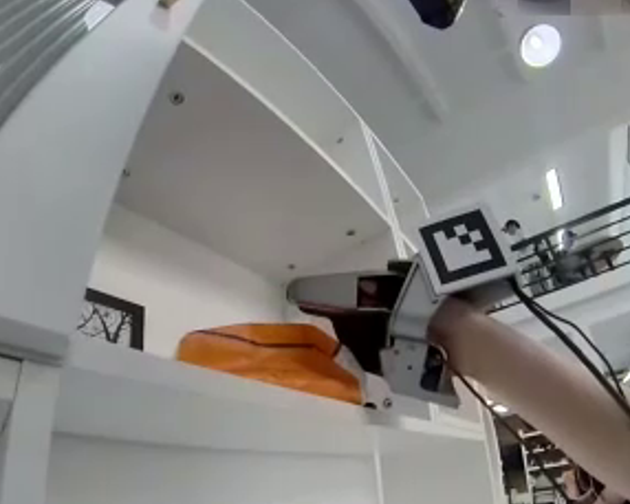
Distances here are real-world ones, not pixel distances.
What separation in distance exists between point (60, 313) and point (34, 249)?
0.083 feet

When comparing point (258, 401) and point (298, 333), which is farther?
point (298, 333)

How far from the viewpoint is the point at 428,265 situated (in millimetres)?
241

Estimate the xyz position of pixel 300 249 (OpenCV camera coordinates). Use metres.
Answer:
(-0.023, -0.004, 0.551)

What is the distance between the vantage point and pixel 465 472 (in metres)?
0.52

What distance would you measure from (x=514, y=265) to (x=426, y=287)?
0.211 ft

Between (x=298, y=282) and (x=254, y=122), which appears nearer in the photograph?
(x=298, y=282)

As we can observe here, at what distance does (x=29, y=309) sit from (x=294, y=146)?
0.36 m

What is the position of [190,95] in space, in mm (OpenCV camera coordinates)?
(-121, -168, 333)

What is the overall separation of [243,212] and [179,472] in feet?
1.16

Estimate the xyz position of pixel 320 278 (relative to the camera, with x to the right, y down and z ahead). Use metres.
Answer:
(0.005, 0.023, 0.297)

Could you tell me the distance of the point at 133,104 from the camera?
17.3 centimetres

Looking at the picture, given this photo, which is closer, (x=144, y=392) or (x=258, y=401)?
(x=144, y=392)

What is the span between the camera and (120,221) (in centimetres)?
40.9

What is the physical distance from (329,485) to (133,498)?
351mm

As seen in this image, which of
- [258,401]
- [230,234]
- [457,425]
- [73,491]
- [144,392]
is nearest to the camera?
[144,392]

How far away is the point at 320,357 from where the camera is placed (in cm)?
27.7

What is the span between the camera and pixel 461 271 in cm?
23.3

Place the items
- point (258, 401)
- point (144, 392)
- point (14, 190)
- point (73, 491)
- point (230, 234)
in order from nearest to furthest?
1. point (14, 190)
2. point (144, 392)
3. point (258, 401)
4. point (73, 491)
5. point (230, 234)

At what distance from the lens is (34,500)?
0.06 m

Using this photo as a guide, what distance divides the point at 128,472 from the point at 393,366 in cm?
28.4

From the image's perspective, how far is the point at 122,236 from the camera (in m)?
0.40

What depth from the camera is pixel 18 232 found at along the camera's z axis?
3.55 inches
